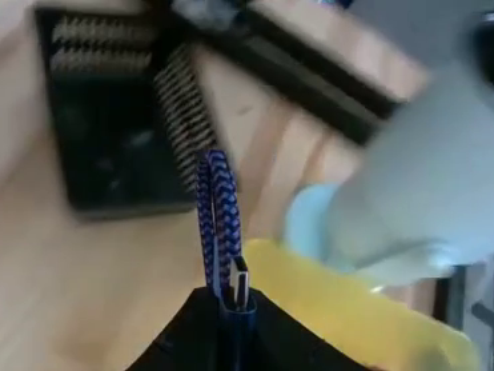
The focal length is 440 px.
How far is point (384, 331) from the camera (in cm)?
29.7
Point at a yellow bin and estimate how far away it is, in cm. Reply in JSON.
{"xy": [394, 339], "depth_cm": 30.1}
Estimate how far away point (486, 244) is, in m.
0.230
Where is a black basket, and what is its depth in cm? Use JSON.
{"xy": [133, 128], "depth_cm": 33.1}
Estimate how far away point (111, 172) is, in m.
0.308
